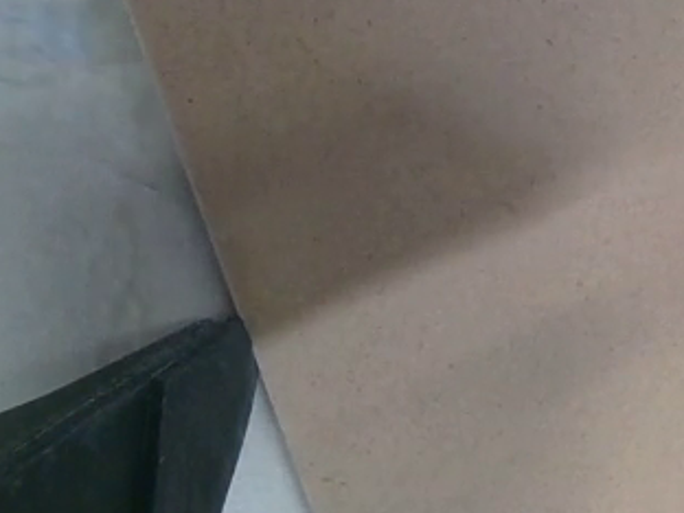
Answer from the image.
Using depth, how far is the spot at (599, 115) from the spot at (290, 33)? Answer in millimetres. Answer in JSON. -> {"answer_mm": 61}
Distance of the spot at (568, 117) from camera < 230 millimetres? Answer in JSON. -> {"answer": true}
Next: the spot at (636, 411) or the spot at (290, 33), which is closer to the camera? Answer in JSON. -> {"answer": "spot at (290, 33)"}
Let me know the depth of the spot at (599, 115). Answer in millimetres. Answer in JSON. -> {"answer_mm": 169}
